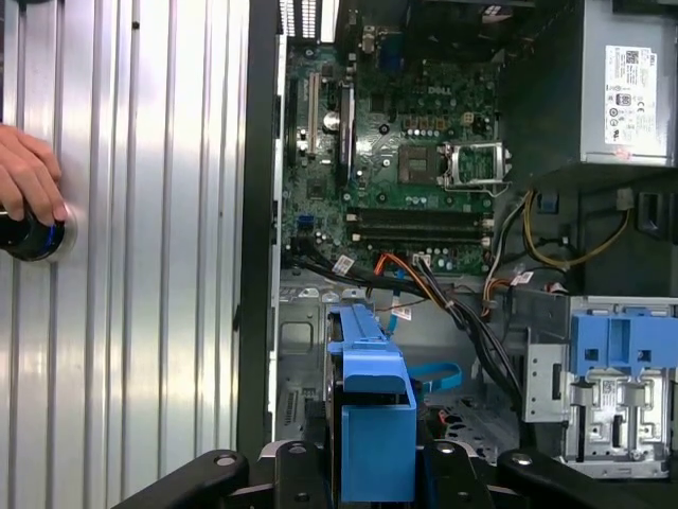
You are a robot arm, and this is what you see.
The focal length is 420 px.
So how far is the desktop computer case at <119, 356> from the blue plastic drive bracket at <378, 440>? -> 429 mm
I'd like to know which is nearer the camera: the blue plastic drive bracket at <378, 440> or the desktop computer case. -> the blue plastic drive bracket
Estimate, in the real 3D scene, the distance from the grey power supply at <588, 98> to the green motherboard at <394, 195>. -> 198 mm
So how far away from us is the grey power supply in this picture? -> 328 mm
